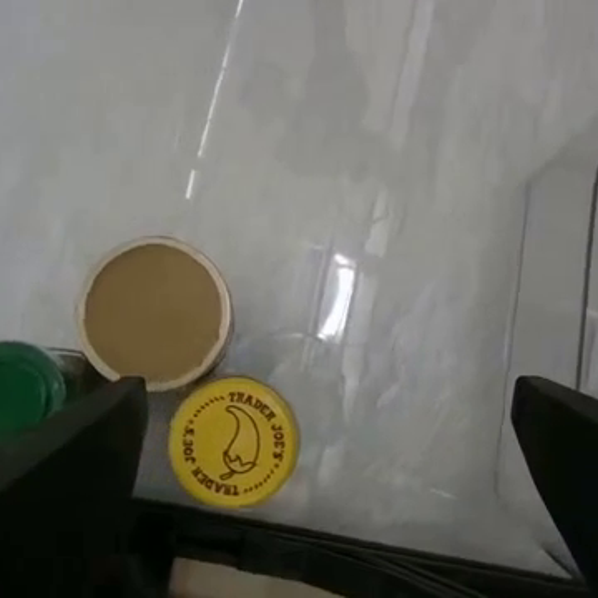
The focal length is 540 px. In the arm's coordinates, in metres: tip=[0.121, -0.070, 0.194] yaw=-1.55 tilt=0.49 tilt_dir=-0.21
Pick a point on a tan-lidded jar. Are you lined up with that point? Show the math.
Tan-lidded jar: pixel (155, 298)
Spot straight below the gripper: (281, 386)
Gap right in the image ≈ -0.048 m
Gap up in the image ≈ 0.033 m
Image right, in the arm's axes = (cos(yaw), sin(yaw)) = (cos(-1.55), sin(-1.55)) = (0.021, -1.000)
Image up, in the arm's axes = (-sin(yaw), cos(yaw)) = (1.000, 0.021)
Move = gap right × image right + gap up × image up = -0.048 × (0.021, -1.000) + 0.033 × (1.000, 0.021) = (0.032, 0.049) m
New position = tip + move = (0.121, -0.070) + (0.032, 0.049) = (0.153, -0.021) m
Distance to move = √(0.032² + 0.049²) = 0.059 m
Lined up (within 0.02 m)? 0.059 ≥ 0.02, so no
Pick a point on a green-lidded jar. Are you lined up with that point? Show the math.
Green-lidded jar: pixel (15, 381)
Spot straight below the gripper: (281, 386)
Gap right in the image ≈ -0.100 m
Gap up in the image ≈ 0.002 m
Image right, in the arm's axes = (cos(yaw), sin(yaw)) = (cos(-1.55), sin(-1.55)) = (0.021, -1.000)
Image up, in the arm's axes = (-sin(yaw), cos(yaw)) = (1.000, 0.021)
Move = gap right × image right + gap up × image up = -0.100 × (0.021, -1.000) + 0.002 × (1.000, 0.021) = (0.000, 0.100) m
New position = tip + move = (0.121, -0.070) + (0.000, 0.100) = (0.121, 0.030) m
Distance to move = √(0.000² + 0.100²) = 0.100 m
Lined up (within 0.02 m)? 0.100 ≥ 0.02, so no
